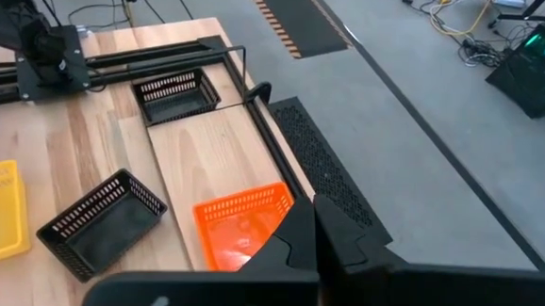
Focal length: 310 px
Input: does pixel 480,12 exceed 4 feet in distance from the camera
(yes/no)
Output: Yes
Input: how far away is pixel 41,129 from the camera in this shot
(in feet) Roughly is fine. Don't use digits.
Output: Two feet
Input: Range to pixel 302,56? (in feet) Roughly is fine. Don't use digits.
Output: Seven feet
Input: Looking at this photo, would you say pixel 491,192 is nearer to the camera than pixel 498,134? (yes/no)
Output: Yes
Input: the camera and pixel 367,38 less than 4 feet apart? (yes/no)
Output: No
